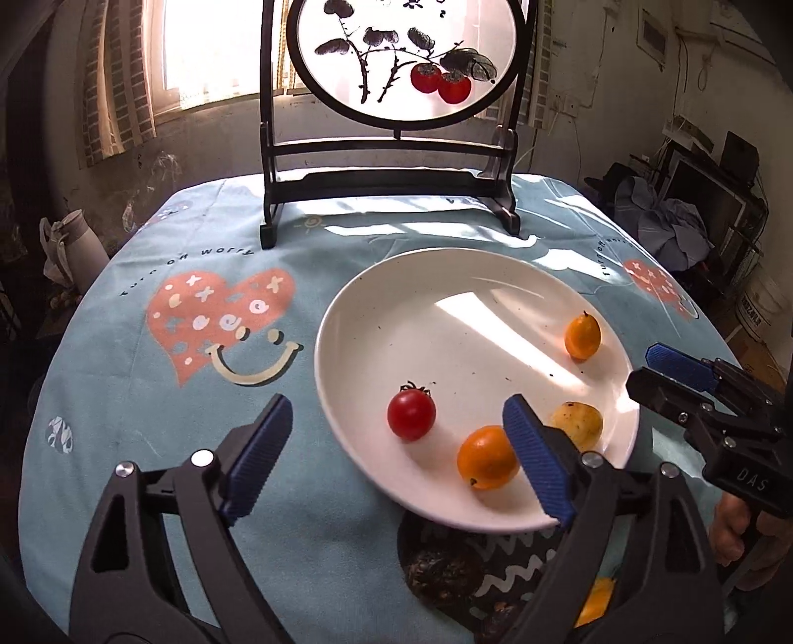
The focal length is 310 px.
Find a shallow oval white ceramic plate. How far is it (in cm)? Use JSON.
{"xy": [469, 325], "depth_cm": 26.4}
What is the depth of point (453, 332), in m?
0.256
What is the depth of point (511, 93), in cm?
33.6
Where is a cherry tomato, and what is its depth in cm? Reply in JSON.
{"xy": [411, 410], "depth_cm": 17.2}
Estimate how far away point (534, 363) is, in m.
0.237
